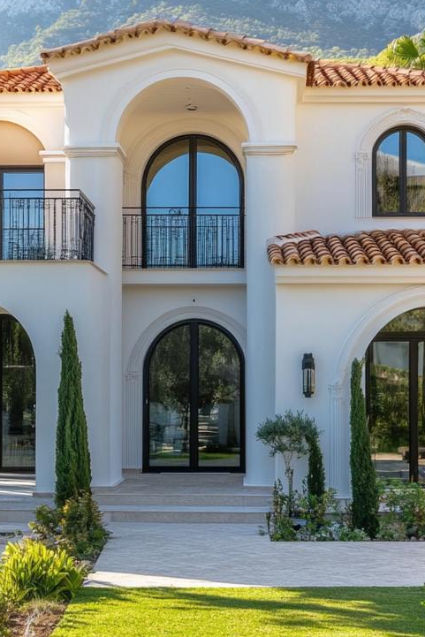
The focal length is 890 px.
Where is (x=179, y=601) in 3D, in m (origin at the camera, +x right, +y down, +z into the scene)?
(-0.37, 3.21, 10.14)

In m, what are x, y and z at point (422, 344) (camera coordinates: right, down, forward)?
(3.89, 0.47, 16.42)

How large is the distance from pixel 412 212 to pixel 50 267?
8.07 metres

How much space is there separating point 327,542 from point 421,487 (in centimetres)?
234

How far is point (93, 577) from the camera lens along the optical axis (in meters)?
11.3

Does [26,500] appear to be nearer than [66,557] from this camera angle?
No

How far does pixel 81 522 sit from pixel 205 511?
2824mm

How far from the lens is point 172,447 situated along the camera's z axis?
19369 mm

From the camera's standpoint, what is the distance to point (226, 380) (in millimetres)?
19426

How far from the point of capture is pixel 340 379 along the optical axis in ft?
51.9

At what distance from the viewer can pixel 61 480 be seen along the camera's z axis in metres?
14.6

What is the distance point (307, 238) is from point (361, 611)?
891 cm

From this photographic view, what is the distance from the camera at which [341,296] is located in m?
16.0

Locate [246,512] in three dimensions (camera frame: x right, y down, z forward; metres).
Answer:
(0.58, 3.37, 15.44)

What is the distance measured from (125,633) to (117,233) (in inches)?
401

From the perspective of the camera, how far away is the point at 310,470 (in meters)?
15.3

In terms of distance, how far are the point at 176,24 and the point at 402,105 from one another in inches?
208

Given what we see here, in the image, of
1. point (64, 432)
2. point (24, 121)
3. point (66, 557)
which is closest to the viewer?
point (66, 557)

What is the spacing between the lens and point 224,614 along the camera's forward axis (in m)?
9.59

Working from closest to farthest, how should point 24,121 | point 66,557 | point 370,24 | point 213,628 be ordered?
point 213,628, point 66,557, point 24,121, point 370,24

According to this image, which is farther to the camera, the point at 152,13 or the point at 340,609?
the point at 152,13

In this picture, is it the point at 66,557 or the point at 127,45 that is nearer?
the point at 66,557

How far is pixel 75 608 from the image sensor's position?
9.78 metres
